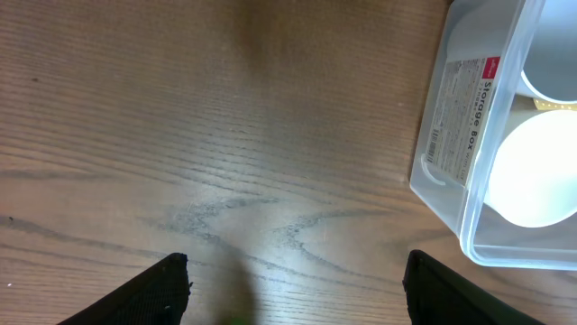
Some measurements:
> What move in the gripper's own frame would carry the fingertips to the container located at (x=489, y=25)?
12.3 centimetres to the right; 7.0 centimetres up; 12.7 centimetres forward
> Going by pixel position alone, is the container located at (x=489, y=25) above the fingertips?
yes
